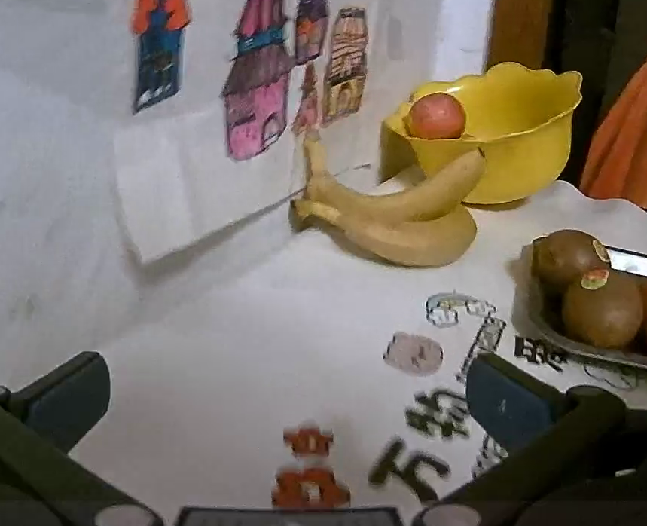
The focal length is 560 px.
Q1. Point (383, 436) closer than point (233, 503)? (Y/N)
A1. N

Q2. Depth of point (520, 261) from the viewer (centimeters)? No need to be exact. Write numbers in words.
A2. Forty-six centimetres

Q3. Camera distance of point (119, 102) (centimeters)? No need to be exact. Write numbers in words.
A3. Twenty-five centimetres

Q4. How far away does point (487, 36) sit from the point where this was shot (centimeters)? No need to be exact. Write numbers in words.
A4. Seventy centimetres

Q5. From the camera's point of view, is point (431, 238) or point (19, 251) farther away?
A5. Point (431, 238)

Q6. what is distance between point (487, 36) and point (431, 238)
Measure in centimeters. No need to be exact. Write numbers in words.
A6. Forty-three centimetres

